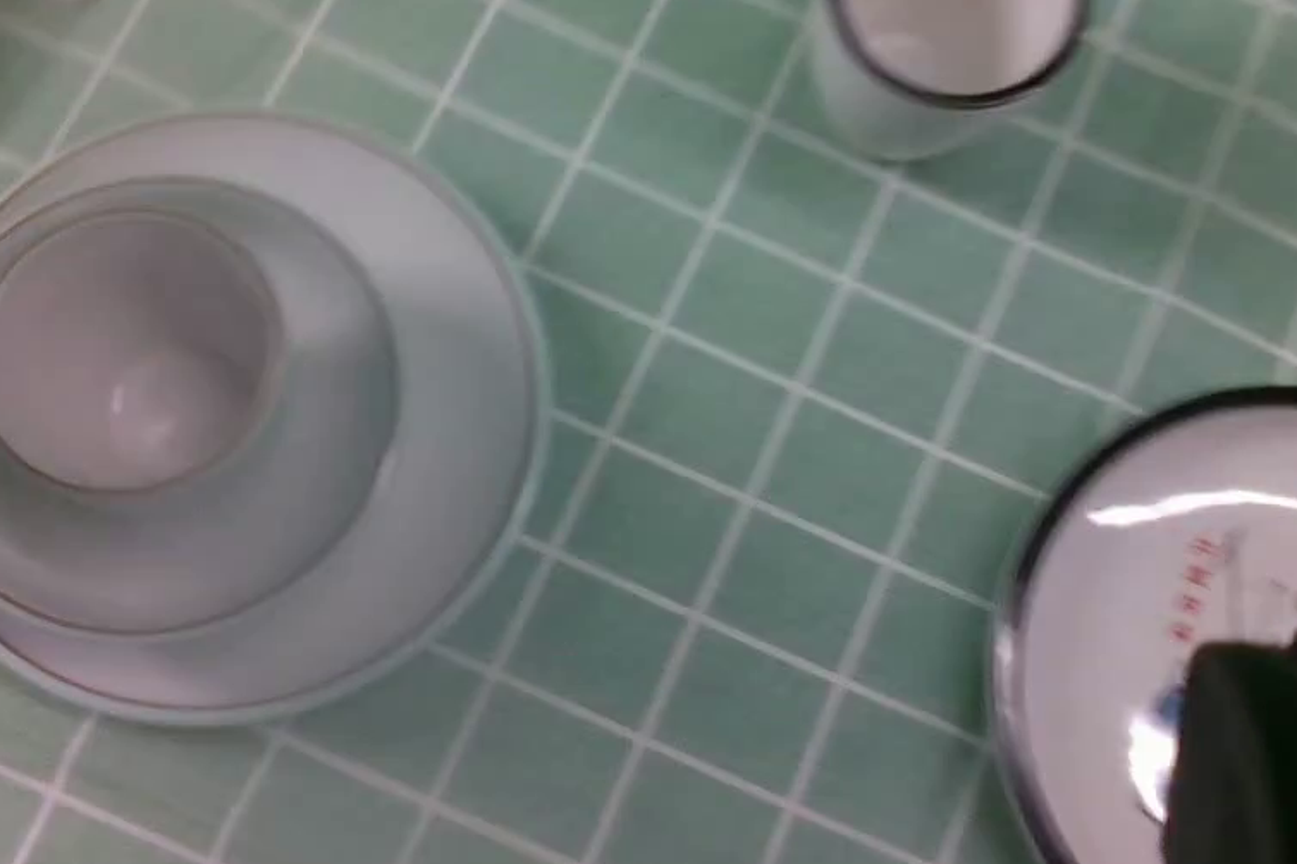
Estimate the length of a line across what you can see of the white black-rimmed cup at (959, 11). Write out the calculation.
Physical size ≈ 7.8 cm
Edges: (816, 7), (1084, 16)
Apparent size = √((1084 - 816)² + (16 - 7)²) = 268 px
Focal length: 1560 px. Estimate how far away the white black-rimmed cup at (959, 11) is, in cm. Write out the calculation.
Distance from the camera = focal length · physical size / apparent size = 1560 · 7.8 / 268 = 45.4 cm
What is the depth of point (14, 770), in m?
0.433
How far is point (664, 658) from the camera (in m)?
0.465
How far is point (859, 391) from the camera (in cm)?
49.4
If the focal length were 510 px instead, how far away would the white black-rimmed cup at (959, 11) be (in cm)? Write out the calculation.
Distance from the camera = focal length · physical size / apparent size = 510 · 7.8 / 268 = 14.8 cm
